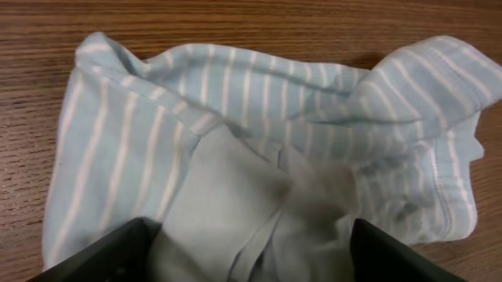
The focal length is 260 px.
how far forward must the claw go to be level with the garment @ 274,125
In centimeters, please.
Around 4 centimeters
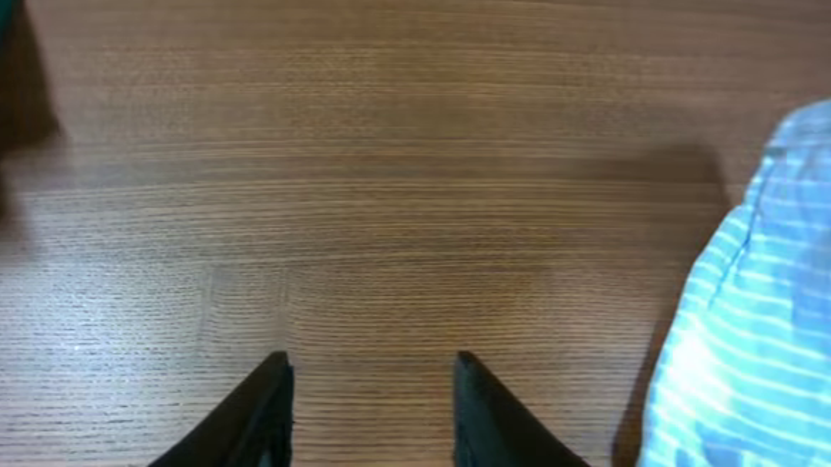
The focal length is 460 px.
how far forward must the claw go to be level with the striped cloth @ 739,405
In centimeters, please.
Around 8 centimeters
